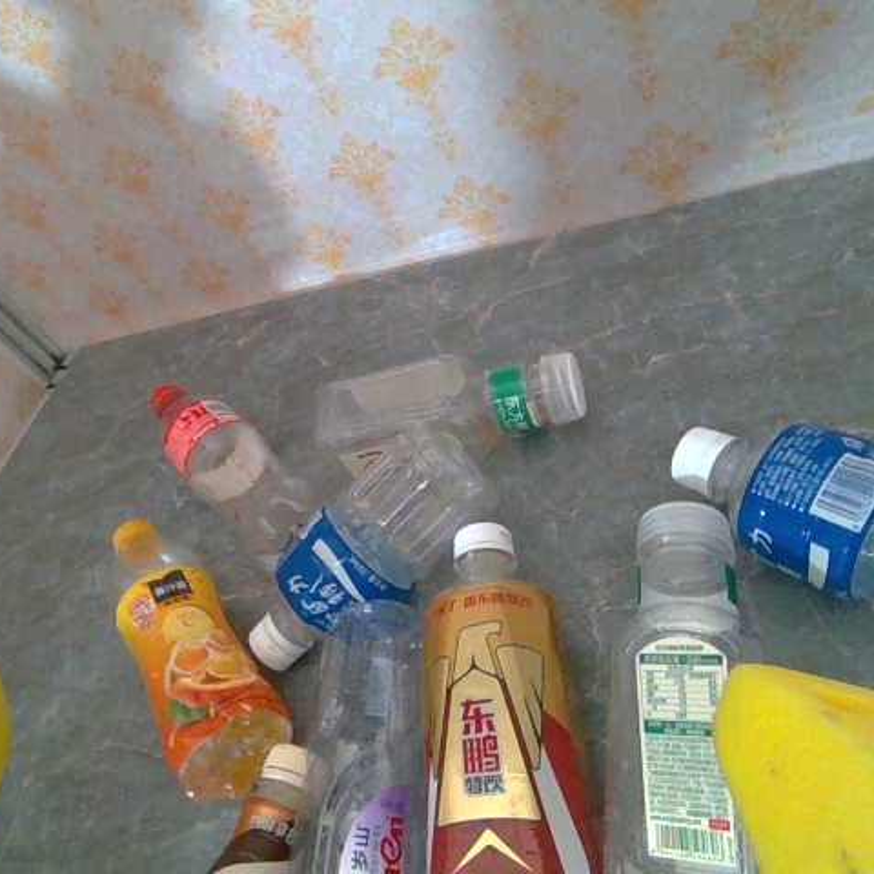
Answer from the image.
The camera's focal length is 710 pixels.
To centre the orange bottle at [219, 714] in a zoomed-in view, which direction should the image itself be dragged, left or right?
right
If this image were projected onto a thin translucent screen, which side of the blue-labelled bottle at [831, 508] would the gold-labelled bottle at [507, 774] seem to be on, right or left, to someone standing beside the projector?
left
Which way would a fan aimed from the blue-labelled bottle at [831, 508] at the orange bottle at [219, 714] push the air, right or left as seen by the camera?
left
Suppose the picture is rotated 180 degrees. Which side of the gripper would the gold-labelled bottle at [507, 774] then be on, left or right?
left
